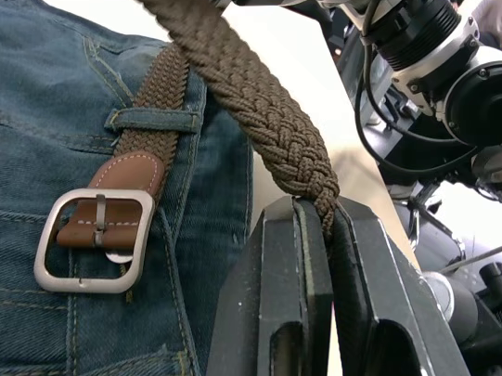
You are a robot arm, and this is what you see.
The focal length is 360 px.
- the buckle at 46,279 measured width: 4.3 cm
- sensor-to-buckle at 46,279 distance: 13.5 cm
